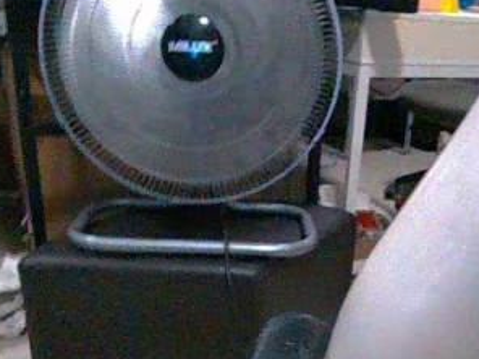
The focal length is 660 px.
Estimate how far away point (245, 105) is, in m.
0.934
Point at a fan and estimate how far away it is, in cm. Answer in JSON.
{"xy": [190, 50], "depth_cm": 89.6}
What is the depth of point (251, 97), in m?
0.934
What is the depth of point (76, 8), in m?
0.886
